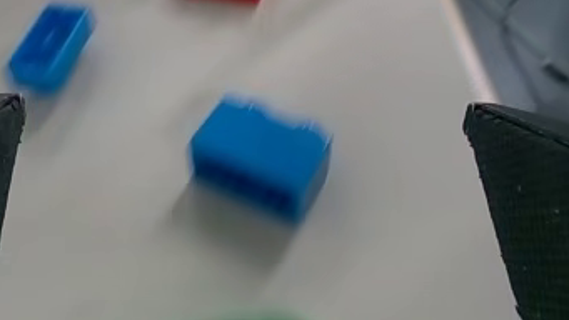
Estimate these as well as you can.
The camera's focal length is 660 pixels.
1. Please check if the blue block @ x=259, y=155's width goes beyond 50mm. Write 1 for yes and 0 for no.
0
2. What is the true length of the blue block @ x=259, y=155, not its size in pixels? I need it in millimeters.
Physically, the blue block @ x=259, y=155 is about 35mm in length.
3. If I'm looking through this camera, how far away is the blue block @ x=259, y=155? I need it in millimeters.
The blue block @ x=259, y=155 lies at roughly 166mm from the camera.
